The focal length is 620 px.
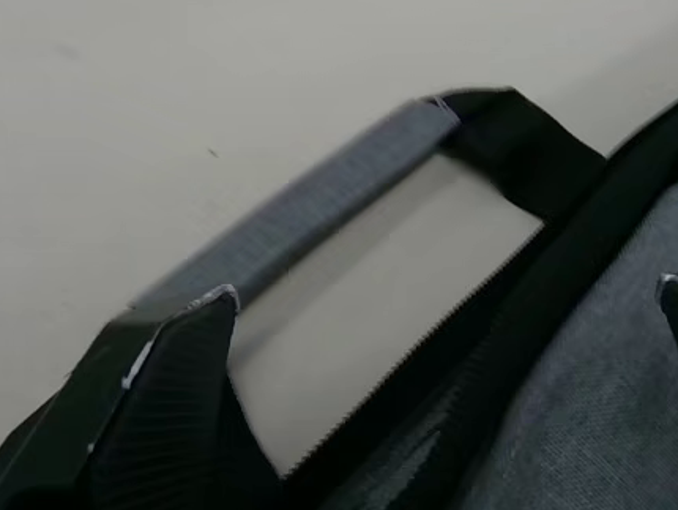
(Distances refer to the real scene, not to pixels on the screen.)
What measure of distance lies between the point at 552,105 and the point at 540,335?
103 mm

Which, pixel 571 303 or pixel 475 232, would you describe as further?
pixel 475 232

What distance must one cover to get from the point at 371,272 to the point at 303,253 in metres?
0.017

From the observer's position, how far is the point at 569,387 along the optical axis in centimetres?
10.4

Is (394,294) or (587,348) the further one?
(394,294)

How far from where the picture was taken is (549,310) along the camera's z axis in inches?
4.43

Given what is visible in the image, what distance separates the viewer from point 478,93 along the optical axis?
0.175 metres

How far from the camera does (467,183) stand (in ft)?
0.557

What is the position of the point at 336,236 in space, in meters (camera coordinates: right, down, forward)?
(0.000, -0.005, 0.151)

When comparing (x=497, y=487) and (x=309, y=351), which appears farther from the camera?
(x=309, y=351)

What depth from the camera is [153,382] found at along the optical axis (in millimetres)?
71

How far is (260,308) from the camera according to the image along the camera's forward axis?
13.9 cm

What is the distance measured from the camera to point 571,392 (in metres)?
0.103

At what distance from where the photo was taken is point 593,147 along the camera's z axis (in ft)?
0.590

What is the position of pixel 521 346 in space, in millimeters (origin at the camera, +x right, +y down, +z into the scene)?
(32, 16, 108)

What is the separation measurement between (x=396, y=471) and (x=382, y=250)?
0.210ft

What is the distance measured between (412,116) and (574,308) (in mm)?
78

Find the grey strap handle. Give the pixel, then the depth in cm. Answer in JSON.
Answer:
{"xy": [311, 204], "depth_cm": 15.1}
